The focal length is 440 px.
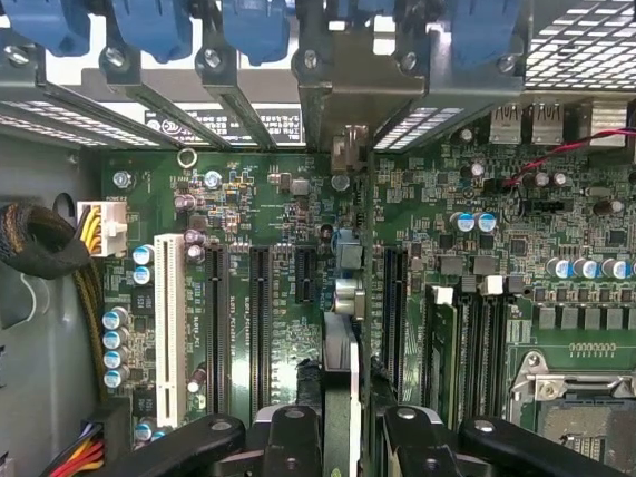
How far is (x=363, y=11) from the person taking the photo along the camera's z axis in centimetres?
8.7

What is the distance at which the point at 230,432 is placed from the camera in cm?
9.5

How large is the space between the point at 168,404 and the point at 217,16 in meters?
0.17

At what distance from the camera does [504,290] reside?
0.623 feet

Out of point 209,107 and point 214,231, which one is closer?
point 209,107

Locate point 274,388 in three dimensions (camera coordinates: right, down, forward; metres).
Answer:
(-0.020, 0.071, 0.206)

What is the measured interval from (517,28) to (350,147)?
0.224ft

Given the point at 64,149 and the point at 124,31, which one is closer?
the point at 124,31

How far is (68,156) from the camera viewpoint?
7.23 inches

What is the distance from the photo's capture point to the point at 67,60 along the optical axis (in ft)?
0.30

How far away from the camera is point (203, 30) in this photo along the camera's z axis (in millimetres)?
87

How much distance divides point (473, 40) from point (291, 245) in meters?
0.13

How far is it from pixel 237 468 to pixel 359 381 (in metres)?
0.05

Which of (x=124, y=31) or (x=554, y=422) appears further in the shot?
(x=554, y=422)

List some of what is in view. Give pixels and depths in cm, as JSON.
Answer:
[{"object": "gpu", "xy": [339, 410], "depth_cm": 12.8}, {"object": "motherboard", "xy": [481, 254], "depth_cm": 20.3}]

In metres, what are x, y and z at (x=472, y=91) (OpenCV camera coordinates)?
(0.033, -0.031, 0.092)

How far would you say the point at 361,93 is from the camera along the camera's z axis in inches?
3.68

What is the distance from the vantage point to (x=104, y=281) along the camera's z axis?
0.658 ft
